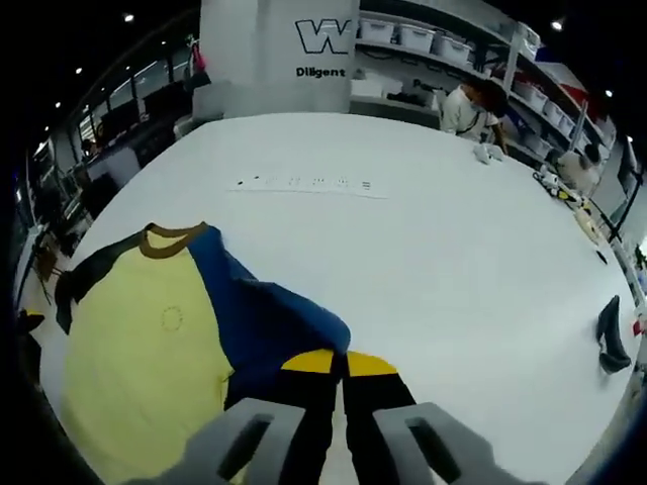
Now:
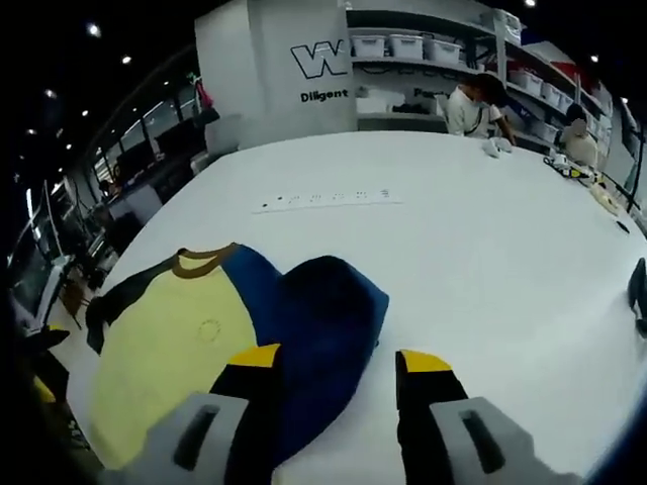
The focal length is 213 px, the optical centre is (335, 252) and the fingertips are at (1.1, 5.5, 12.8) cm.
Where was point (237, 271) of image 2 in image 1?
[203, 255]
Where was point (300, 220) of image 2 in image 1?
[276, 203]
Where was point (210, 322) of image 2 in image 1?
[173, 310]
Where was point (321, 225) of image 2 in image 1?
[297, 211]
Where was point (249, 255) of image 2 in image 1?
[216, 239]
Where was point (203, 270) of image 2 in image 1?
[170, 250]
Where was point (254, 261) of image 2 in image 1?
[221, 247]
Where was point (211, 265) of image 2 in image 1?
[179, 246]
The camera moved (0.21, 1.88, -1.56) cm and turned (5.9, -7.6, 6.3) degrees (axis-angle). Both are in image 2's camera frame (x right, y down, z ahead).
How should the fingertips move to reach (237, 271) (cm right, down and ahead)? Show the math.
Match in image 1: (203, 255)
Lens distortion: large, but it mostly cancels out here
Without the rotation = (203, 255) rotated by (-5.9, 7.6, -6.3) degrees = (240, 288)
Shift in y = 288 - 271 = 17 px
Pixels from centre = 288 - 252 = 36 px
Depth = (focal length · move down - pixels from centre · move ahead) / shift = (213 · 1.88 - 36 · (-1.56)) / 17 = (400.44 - (-56.16)) / 17 = 456.6 / 17 = 26.9 cm
Right of the camera ≈ -13.4 cm
Down from the camera ≈ 2.5 cm
From the fingertips = (right, down, depth) - fingertips = (-13.4, 2.5, 26.9) - (1.1, 5.5, 12.8) = (-14.5, -3.0, 14.1) cm
Is that point where the fingertips would close? no
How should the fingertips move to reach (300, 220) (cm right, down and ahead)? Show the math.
Match in image 1: (276, 203)
Lens distortion: too large to triangulate
Depth ≈ 33.9 cm
Right of the camera = (x - centre x) · depth / focal length = (300 - 335) · 33.9 / 213 = -5.6 cm
Down from the camera = (y - centre y) · depth / focal length = (220 - 252) · 33.9 / 213 = -5.1 cm
From the fingertips = (right, down, depth) - fingertips = (-5.6, -5.1, 33.9) - (1.1, 5.5, 12.8) = (-6.7, -10.6, 21.1) cm
Is that point where the fingertips would close? no
